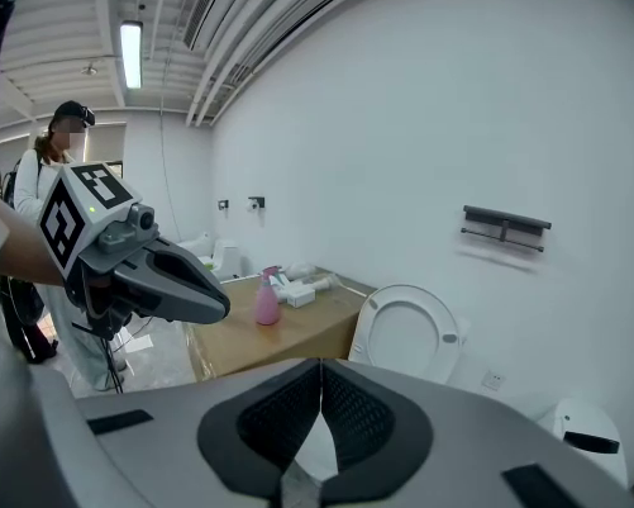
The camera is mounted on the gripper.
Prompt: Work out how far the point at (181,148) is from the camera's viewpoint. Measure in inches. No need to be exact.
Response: 110

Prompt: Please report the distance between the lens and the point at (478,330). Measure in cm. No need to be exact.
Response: 59

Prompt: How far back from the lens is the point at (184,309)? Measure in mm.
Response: 141

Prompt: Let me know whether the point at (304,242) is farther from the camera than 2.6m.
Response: Nope.

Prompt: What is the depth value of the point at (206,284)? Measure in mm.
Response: 176

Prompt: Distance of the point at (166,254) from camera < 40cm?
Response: Yep.

